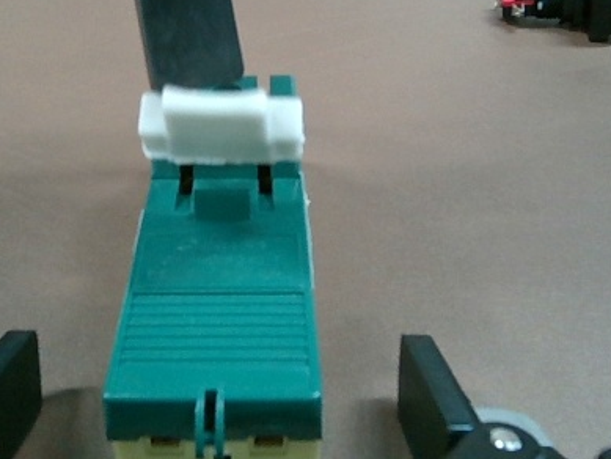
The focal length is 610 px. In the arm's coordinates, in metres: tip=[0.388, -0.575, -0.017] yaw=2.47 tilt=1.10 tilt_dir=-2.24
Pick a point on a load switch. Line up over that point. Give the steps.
Load switch: pixel (212, 337)
Where the gripper would land: (218, 370)
Offset right in the image ≈ 0.001 m
Offset up in the image ≈ -0.019 m (measured parallel to the ground, though from here the point appears above the landing spot)
Image right, in the arm's axes = (cos(yaw), sin(yaw)) = (cos(2.47), sin(2.47)) = (-0.783, 0.622)
Image up, in the arm's axes = (-sin(yaw), cos(yaw)) = (-0.622, -0.783)
Move = offset right × image right + offset up × image up = 0.001 × (-0.783, 0.622) + (-0.019) × (-0.622, -0.783) = (0.011, 0.015) m
Target = tip + move = (0.388, -0.575) + (0.011, 0.015) = (0.399, -0.560) m
Length of the move = √(0.011² + 0.015²) = 0.019 m
Lined up already (within 0.02 m)? 0.019 < 0.02, so yes
